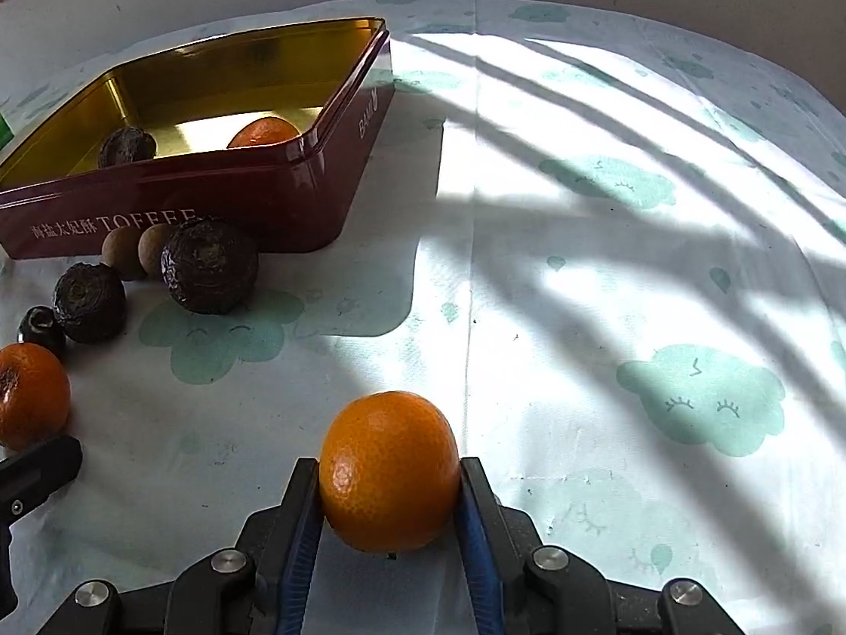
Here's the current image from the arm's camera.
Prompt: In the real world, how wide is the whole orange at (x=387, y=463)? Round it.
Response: roughly 3 cm

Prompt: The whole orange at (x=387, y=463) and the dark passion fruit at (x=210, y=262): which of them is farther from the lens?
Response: the dark passion fruit

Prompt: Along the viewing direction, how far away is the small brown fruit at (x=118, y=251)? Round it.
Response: roughly 17 cm

